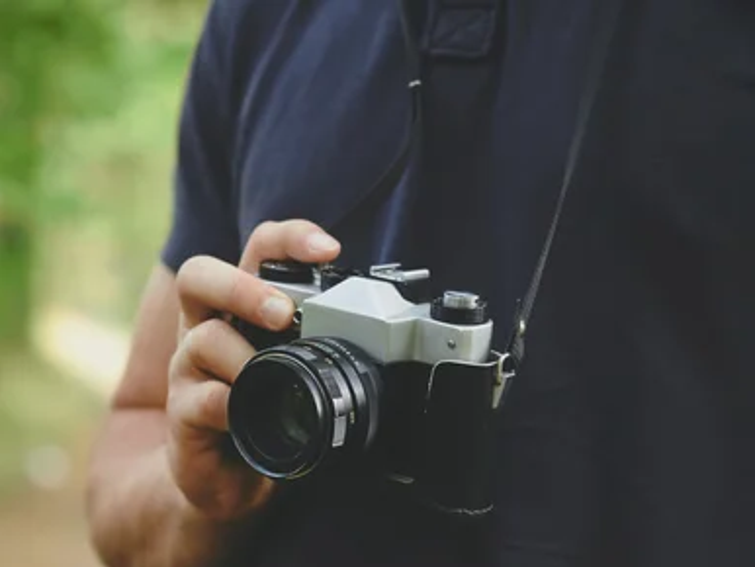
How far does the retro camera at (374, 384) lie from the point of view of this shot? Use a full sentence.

Relative to the camera, the retro camera at (374, 384) sits at a depth of 96.7 cm.

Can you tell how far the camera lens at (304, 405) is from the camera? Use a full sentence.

Along the camera's viewing axis, the camera lens at (304, 405) is 96.2 cm out.

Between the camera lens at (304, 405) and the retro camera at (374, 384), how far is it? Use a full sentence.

The estimated distance from the camera lens at (304, 405) to the retro camera at (374, 384) is 3.1 cm.

